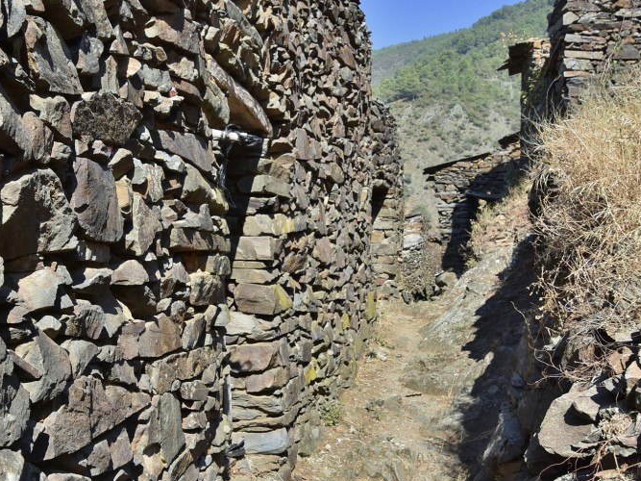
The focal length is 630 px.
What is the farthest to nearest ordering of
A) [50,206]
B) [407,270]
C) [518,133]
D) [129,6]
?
1. [518,133]
2. [407,270]
3. [129,6]
4. [50,206]

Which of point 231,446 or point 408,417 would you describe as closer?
point 231,446

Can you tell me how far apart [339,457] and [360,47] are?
4852 millimetres

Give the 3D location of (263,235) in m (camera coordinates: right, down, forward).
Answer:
(-0.41, -0.04, 4.54)

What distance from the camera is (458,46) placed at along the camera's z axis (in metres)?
62.1

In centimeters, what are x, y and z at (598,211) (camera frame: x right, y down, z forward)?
(201, -21, 464)

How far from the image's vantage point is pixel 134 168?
2.49m

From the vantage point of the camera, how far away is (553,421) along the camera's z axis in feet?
10.3

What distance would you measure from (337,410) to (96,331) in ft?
12.9

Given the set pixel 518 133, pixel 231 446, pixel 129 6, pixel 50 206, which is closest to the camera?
pixel 50 206

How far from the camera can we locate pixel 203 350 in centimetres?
315

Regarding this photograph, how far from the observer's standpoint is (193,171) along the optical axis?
301 centimetres

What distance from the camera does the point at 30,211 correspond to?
190cm

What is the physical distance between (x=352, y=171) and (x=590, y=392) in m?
4.48

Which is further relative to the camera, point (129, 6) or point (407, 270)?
point (407, 270)

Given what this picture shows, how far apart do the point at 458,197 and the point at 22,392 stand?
51.3 ft

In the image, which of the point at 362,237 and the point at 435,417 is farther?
the point at 362,237

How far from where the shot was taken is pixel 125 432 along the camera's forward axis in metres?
2.39

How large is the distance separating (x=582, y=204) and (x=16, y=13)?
4123mm

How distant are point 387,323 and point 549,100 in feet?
14.6

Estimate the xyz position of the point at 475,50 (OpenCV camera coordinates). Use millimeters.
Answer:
(13215, -16262, 54199)

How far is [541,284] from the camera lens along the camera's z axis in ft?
16.3

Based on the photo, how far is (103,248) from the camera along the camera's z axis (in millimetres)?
2267
